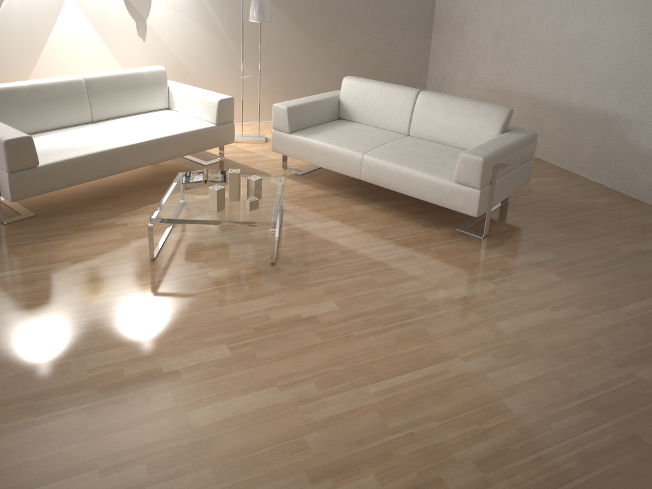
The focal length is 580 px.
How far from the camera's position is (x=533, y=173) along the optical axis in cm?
495

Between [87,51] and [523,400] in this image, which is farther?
[87,51]

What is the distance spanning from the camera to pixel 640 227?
4.03 metres

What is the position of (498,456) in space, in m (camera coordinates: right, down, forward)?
(0.61, 0.74, 2.21)

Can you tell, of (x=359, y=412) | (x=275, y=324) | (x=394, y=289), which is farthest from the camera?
(x=394, y=289)

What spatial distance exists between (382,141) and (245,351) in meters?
2.12

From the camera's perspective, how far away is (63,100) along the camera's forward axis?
409 cm

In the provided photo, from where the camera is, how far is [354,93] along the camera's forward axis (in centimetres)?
462

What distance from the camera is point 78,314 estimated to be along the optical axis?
283 centimetres

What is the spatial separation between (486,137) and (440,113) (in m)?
0.40

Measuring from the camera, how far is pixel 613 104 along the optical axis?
177 inches

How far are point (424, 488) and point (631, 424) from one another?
92 centimetres

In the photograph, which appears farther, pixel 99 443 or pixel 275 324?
pixel 275 324

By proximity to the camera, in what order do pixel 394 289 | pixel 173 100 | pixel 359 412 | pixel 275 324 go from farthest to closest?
pixel 173 100 > pixel 394 289 > pixel 275 324 > pixel 359 412

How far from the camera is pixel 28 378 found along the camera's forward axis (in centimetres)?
244

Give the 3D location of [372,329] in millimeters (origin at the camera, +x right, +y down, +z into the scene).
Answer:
(223, 396, 2839)

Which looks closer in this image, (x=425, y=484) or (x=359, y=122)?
(x=425, y=484)

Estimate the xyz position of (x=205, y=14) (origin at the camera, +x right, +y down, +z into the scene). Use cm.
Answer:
(-114, -215, 521)

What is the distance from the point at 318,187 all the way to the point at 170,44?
2144 millimetres

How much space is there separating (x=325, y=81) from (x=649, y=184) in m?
3.25

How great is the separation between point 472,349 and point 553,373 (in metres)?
0.35

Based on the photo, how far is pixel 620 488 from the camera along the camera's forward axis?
2.11m

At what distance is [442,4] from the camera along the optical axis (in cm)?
612
